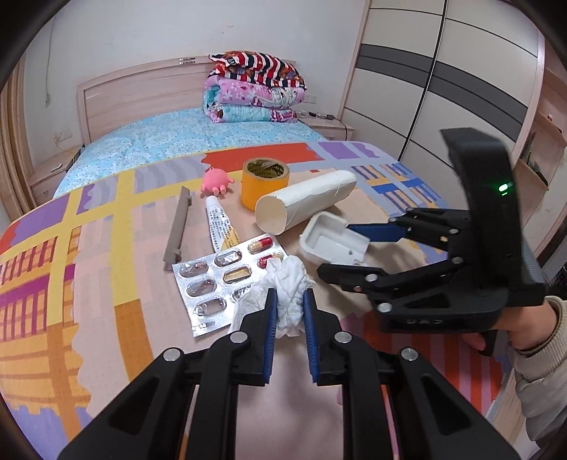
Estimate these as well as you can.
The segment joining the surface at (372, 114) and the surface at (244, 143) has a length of 1426 millimetres.
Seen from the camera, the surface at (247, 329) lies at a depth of 88 millimetres.
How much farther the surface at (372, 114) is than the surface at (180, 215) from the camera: 1503 millimetres.
